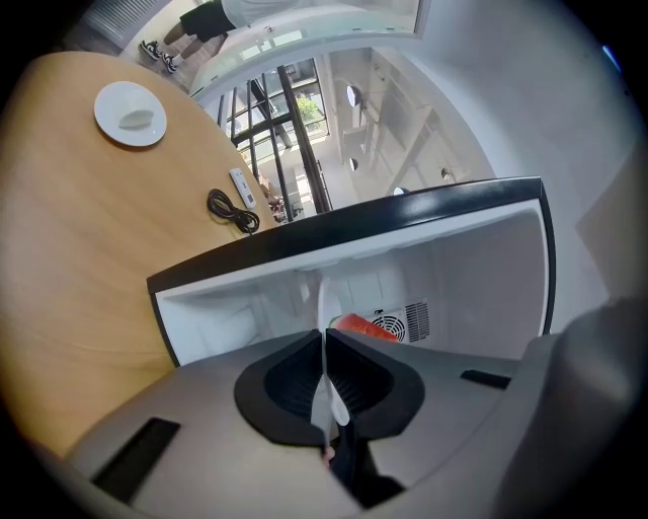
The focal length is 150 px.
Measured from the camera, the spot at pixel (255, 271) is 9.5 centimeters away.
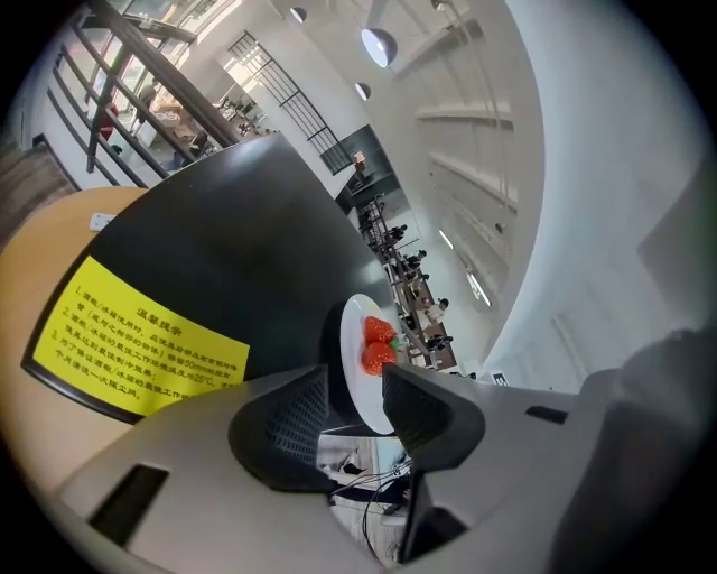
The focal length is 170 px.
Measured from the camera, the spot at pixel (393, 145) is 372.8 centimeters away.
